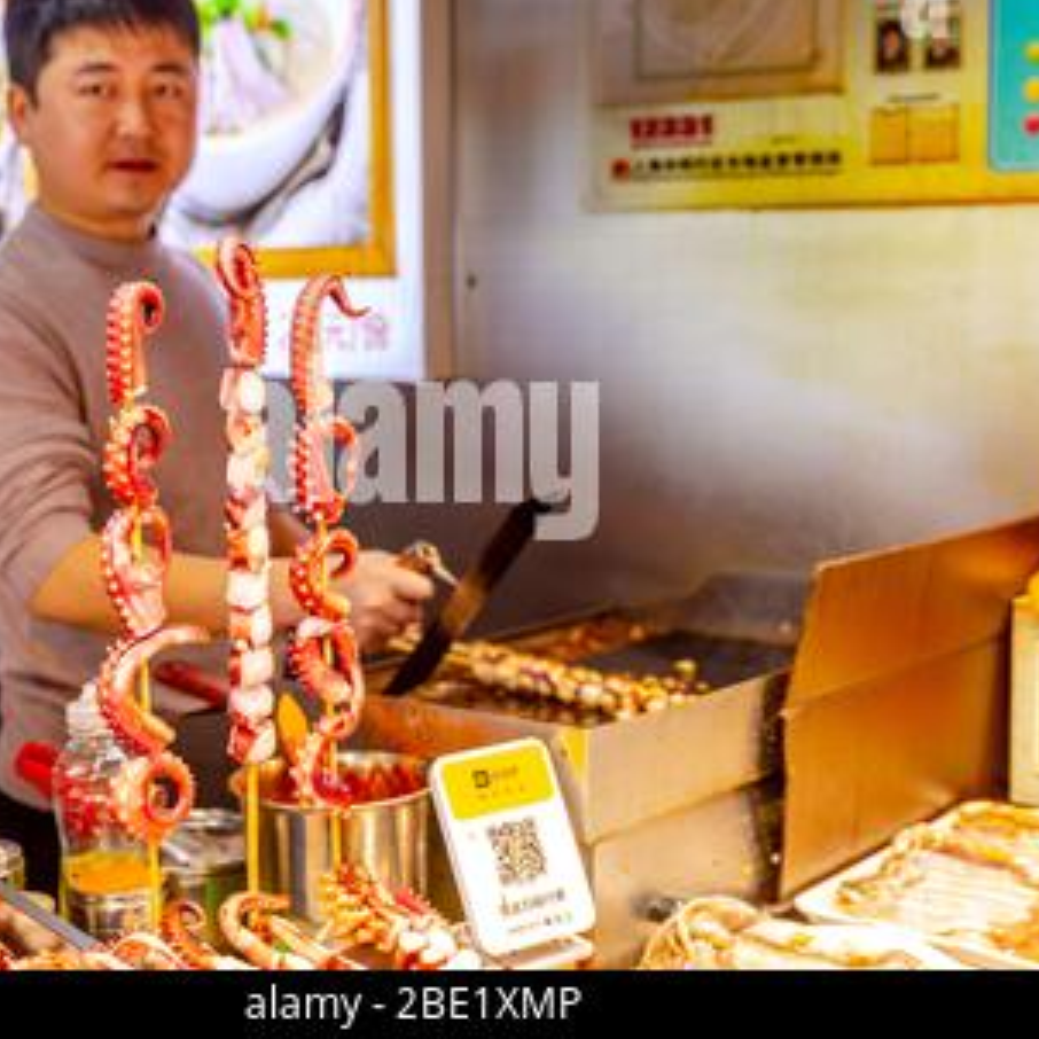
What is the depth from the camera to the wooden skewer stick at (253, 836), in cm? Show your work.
Edges: (252, 764), (252, 893)
True span across the line of sight ≈ 10.0 cm
Span in the image = 893 - 764 = 129 px
Focal length ≈ 1720 px
Depth = focal length * true span / span in the image = 1720 * 10.0 / 129 = 133.3 cm
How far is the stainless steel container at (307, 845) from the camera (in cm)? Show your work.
Edges: (263, 889), (423, 765)
True span across the line of sight ≈ 15.6 cm
Span in the image = sqrt((423 - 263)^2 + (889 - 765)^2) = 202 px
Depth = focal length * true span / span in the image = 1720 * 15.6 / 202 = 132.8 cm
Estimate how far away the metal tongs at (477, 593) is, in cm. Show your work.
Edges: (539, 499), (393, 695)
True span across the line of sight ≈ 23.6 cm
Span in the image = sqrt((539 - 393)^2 + (695 - 499)^2) = 244 px
Depth = focal length * true span / span in the image = 1720 * 23.6 / 244 = 166.4 cm
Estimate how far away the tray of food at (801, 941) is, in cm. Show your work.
Edges: (639, 959), (968, 966)
True span across the line of sight ≈ 26.9 cm
Span in the image = sqrt((968 - 639)^2 + (966 - 959)^2) = 329 px
Depth = focal length * true span / span in the image = 1720 * 26.9 / 329 = 140.6 cm
